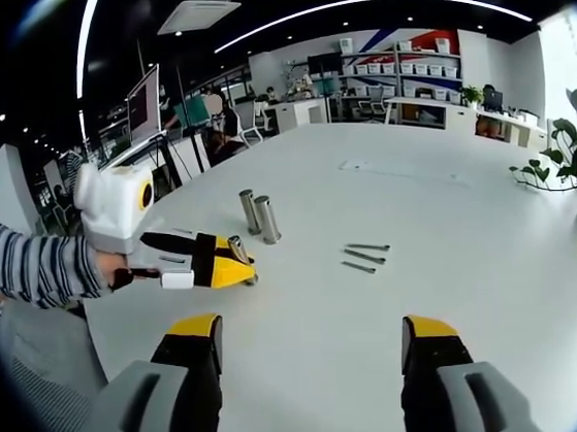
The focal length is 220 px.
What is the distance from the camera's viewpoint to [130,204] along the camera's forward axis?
5.60 inches

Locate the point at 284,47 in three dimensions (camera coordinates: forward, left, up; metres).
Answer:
(4.734, 0.186, 4.650)

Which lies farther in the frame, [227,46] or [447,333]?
[227,46]

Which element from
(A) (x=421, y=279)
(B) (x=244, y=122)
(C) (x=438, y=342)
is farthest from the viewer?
(B) (x=244, y=122)

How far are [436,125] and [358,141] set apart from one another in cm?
431.0

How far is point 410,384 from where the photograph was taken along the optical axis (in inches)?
2.37

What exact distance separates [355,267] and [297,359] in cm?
12.0

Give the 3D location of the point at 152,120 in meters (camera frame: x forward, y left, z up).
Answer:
(0.585, 0.465, 0.327)

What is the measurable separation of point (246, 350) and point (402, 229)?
0.242m

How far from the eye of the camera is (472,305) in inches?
5.75

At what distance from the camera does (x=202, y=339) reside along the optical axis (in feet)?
0.254

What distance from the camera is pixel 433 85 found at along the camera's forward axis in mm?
3267

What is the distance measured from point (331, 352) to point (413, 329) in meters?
0.100

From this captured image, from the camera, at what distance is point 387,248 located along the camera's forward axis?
0.802ft

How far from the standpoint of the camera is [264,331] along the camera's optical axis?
18.5 cm

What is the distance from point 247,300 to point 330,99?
5.291 metres

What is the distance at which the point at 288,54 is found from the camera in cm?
479.3

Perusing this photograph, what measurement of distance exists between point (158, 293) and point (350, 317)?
9.69 inches

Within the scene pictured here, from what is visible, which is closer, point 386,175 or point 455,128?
point 386,175

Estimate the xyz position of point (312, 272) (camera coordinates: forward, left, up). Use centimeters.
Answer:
(24.0, -2.6, -6.4)

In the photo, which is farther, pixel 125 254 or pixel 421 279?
pixel 421 279

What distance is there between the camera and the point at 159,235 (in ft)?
0.658

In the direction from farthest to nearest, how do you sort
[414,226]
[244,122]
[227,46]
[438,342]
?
[227,46] → [244,122] → [414,226] → [438,342]
